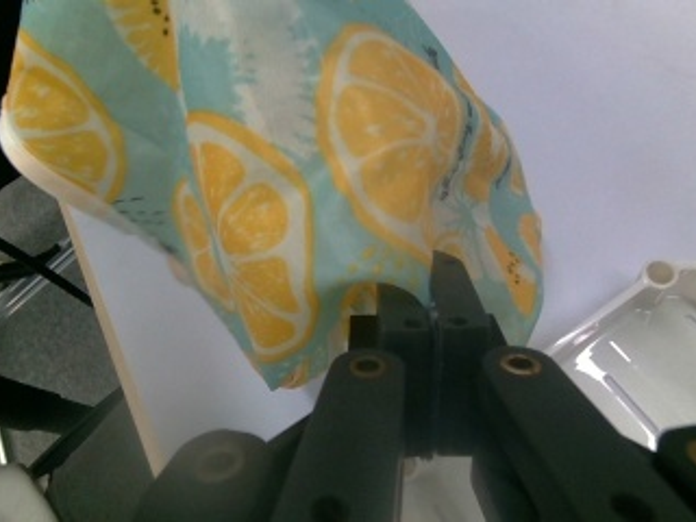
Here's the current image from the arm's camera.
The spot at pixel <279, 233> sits 9.6 centimeters from the camera.
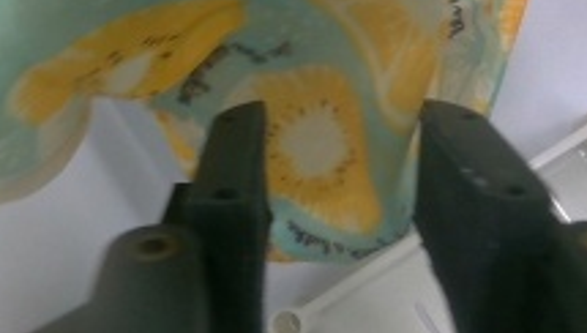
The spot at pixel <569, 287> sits 6.6 centimeters from the camera.
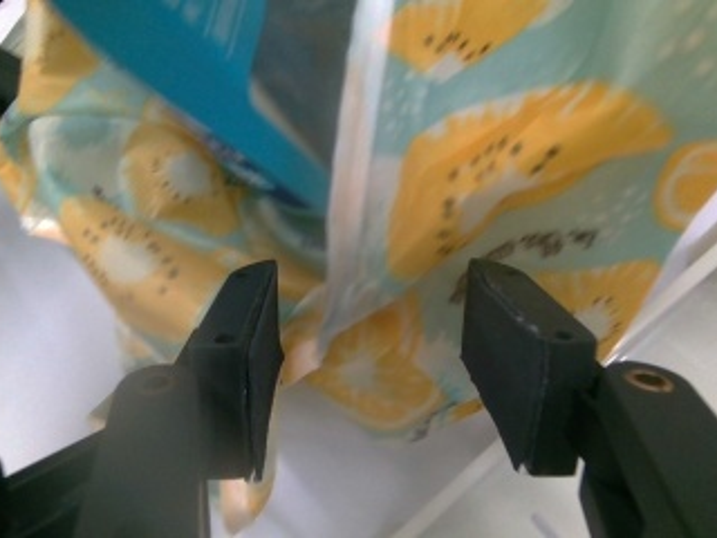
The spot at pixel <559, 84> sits 10.1 centimeters from the camera.
